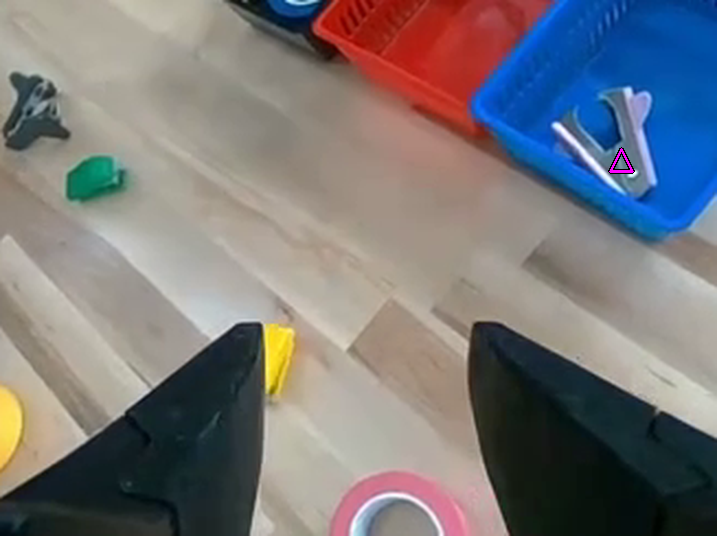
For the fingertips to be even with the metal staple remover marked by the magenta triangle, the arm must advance 0.249 metres.
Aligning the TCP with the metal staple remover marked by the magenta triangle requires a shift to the right.
